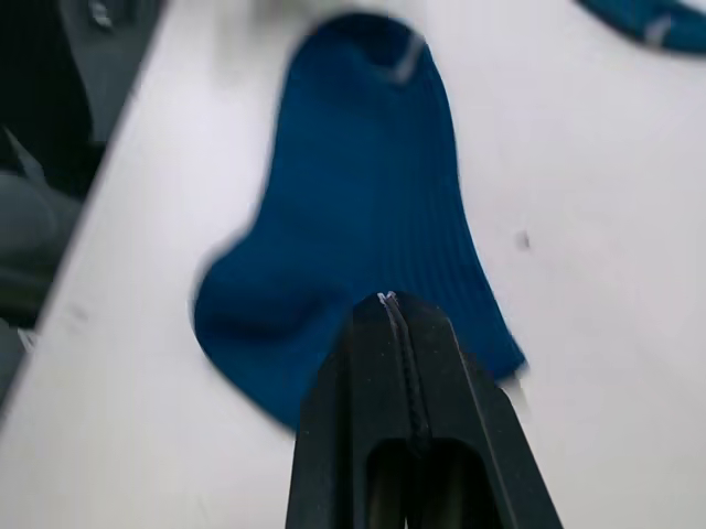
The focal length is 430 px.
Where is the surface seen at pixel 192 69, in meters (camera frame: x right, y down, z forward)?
(-0.073, -0.090, 0.196)

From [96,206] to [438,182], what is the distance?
12.7 cm

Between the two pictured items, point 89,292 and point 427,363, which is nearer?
point 427,363

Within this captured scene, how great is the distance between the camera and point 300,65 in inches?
7.98

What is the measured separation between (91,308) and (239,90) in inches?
4.51

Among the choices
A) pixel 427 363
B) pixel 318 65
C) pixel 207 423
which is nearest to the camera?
pixel 427 363

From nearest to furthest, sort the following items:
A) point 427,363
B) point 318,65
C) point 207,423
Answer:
1. point 427,363
2. point 207,423
3. point 318,65

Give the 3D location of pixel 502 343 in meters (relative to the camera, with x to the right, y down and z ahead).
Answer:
(0.049, 0.026, 0.139)

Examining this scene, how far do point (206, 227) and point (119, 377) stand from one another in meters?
0.056

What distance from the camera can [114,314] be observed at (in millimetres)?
129

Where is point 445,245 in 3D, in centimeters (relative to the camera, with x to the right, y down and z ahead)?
(3.4, -0.7, 15.7)

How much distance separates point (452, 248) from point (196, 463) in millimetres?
106

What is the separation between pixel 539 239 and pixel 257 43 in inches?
6.43

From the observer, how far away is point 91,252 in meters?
0.139

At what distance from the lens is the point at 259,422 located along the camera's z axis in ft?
0.383

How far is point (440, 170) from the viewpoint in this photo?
17.8 centimetres

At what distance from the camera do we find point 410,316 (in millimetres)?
75

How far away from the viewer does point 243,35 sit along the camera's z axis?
0.215 metres

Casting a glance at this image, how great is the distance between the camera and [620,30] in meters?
0.263

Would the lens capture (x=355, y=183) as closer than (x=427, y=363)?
No

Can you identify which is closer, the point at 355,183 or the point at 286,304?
the point at 286,304

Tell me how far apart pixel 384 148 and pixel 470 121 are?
0.047 metres

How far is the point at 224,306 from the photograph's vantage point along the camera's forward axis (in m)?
0.130
